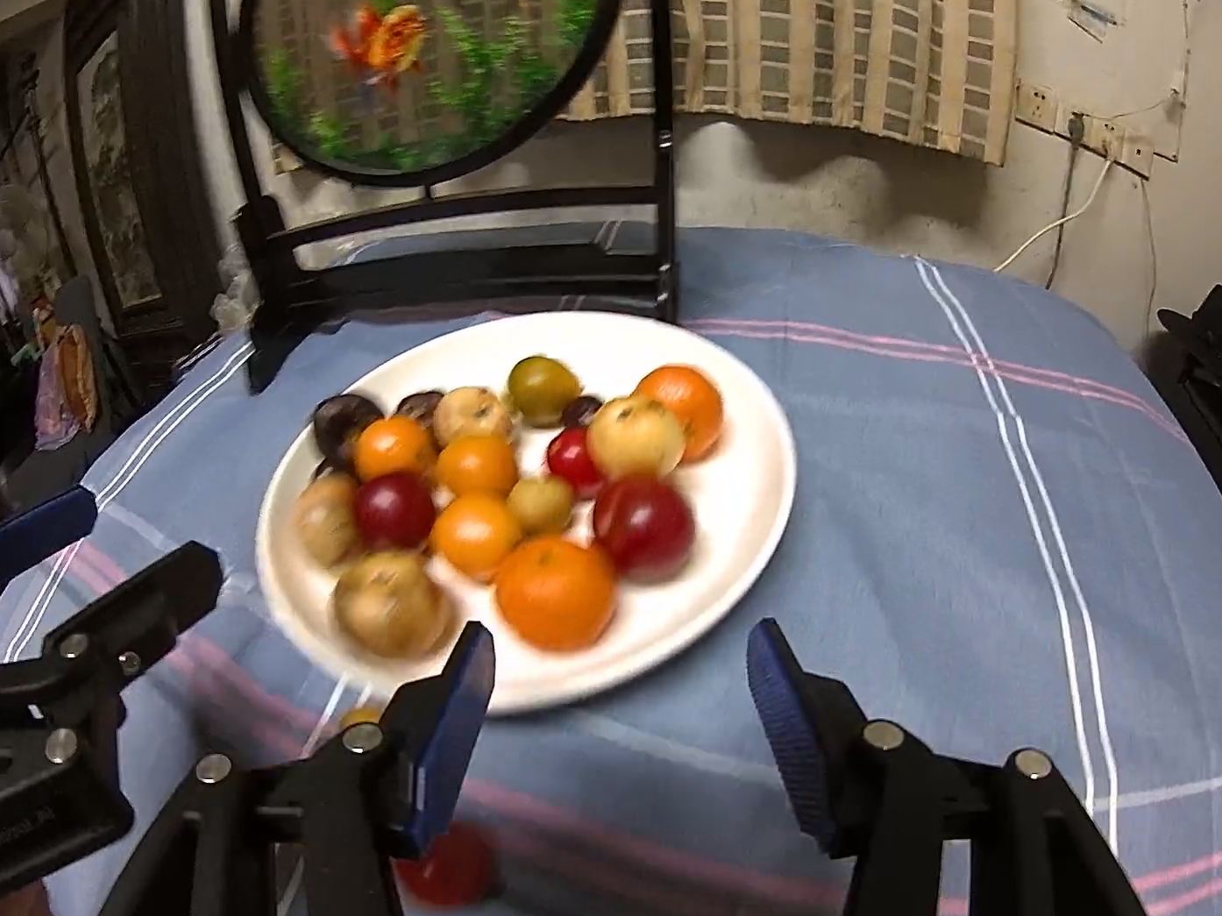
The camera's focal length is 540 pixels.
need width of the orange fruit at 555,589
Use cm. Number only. 4
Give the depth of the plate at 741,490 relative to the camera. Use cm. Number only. 24
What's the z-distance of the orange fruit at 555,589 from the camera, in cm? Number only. 18
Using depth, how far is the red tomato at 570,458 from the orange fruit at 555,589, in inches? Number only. 3
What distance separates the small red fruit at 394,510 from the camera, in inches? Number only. 8
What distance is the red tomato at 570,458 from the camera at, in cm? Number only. 23
